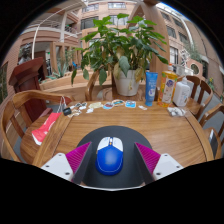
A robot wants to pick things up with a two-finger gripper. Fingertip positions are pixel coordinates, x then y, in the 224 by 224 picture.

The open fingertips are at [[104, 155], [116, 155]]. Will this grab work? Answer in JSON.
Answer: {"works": false, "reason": "too_narrow"}

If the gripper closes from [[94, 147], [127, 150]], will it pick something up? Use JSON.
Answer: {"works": true}

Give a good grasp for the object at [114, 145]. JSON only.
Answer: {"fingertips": [[94, 153], [127, 155]]}

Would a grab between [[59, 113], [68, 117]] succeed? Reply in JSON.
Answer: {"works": false, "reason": "slips"}

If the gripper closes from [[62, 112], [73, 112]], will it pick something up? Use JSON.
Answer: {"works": true}

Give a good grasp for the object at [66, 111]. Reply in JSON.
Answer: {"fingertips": [[59, 115], [75, 109]]}

